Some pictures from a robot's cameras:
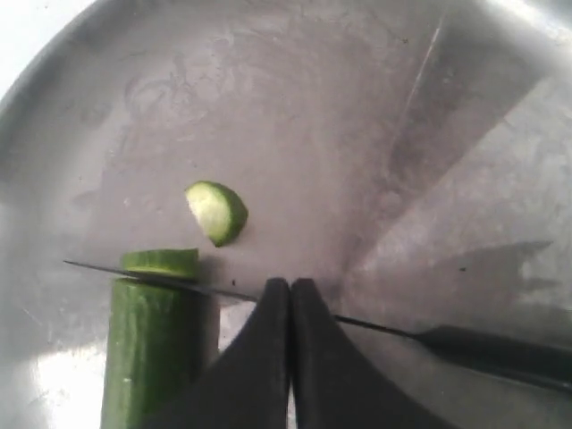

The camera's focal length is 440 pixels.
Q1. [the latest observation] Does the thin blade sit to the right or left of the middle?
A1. left

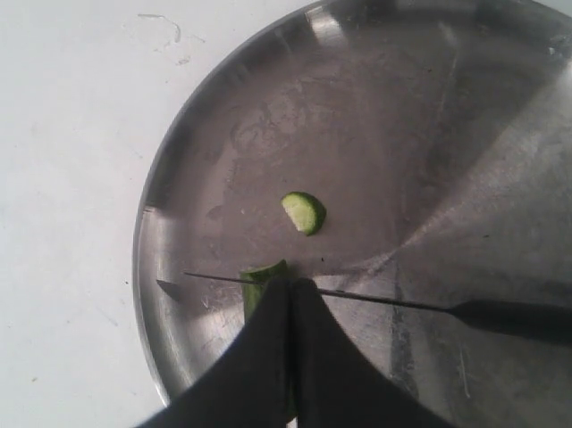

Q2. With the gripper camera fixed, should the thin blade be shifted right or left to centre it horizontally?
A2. left

